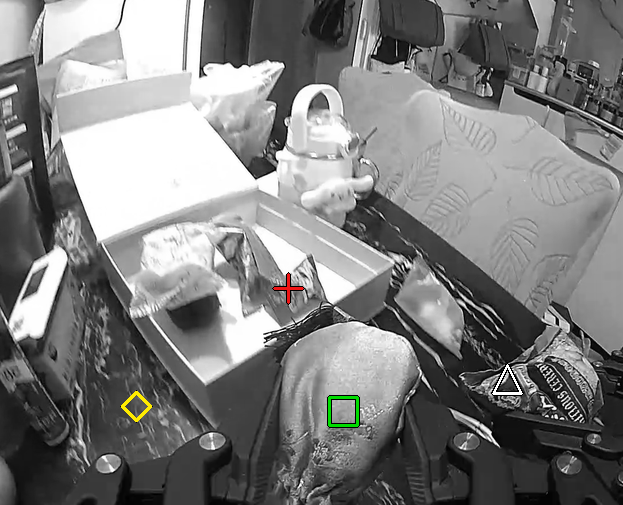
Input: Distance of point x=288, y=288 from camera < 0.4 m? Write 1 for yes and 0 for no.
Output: 1
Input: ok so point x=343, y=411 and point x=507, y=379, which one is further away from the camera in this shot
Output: Point x=507, y=379 is more distant.
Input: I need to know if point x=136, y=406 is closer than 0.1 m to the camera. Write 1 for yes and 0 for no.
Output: 0
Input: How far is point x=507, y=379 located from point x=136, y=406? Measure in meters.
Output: Close to 0.27 m.
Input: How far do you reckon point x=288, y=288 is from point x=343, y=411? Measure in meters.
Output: I get 0.25 m.
